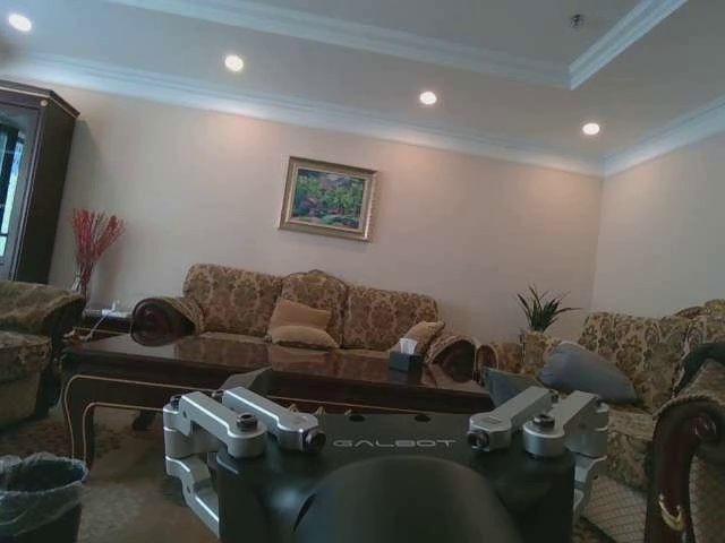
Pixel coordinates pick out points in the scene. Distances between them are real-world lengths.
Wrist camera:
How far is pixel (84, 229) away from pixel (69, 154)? 0.73 m.
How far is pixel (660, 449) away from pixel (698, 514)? 0.19 m.
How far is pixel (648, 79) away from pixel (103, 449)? 3.85 m.
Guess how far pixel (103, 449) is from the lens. 1.98 m.
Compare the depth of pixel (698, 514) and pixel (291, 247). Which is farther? Pixel (291, 247).
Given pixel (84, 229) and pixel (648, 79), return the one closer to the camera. Pixel (648, 79).
